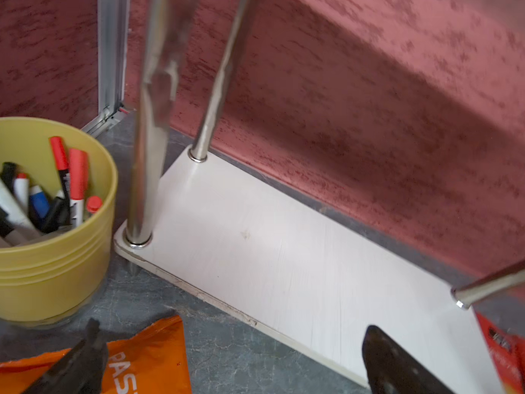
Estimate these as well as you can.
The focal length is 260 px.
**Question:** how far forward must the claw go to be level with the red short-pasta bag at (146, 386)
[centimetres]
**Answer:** Still 6.3cm.

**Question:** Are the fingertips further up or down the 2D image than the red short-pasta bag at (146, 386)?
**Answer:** In the 2D image, the fingertips appear further up.

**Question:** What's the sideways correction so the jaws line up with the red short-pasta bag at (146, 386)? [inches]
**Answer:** It's 2.8in to the left.

